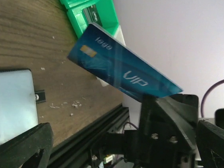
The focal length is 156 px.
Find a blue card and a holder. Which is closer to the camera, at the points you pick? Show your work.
Blue card: at (121, 67), depth ≈ 11.7 cm
Holder: at (12, 105), depth ≈ 22.0 cm
Comparison: 11.7 < 22.0
Closer to the camera: blue card
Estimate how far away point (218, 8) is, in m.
0.670
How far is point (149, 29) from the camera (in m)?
0.762
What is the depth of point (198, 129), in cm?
9.2
